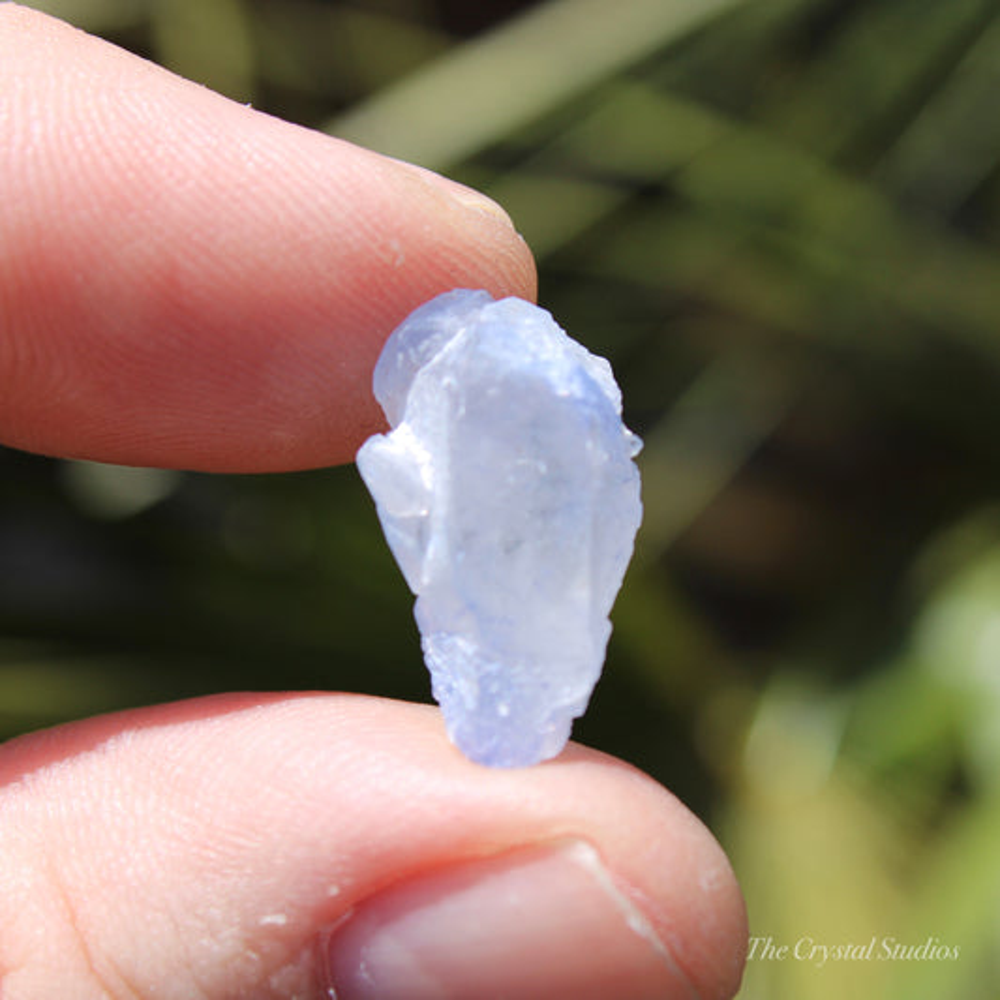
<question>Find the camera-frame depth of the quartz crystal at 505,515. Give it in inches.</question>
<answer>3.3 in</answer>
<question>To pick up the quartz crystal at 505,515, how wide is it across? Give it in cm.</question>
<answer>1.2 cm</answer>
